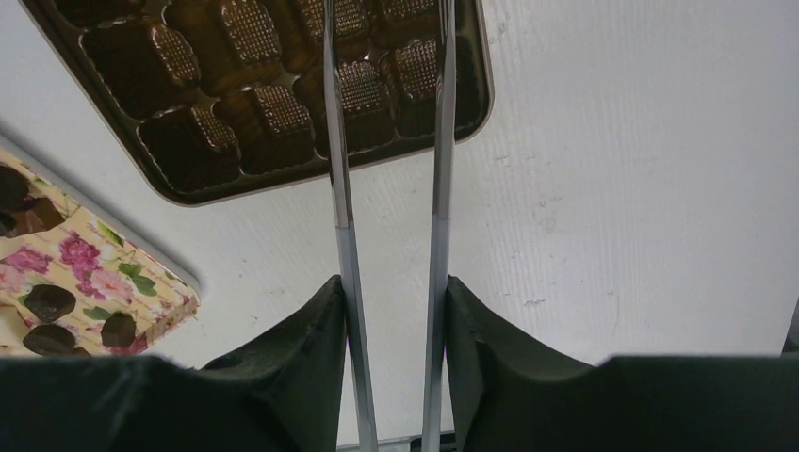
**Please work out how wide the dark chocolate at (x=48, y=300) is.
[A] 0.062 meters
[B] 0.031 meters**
[B] 0.031 meters

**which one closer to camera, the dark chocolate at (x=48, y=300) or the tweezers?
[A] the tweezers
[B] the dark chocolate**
[A] the tweezers

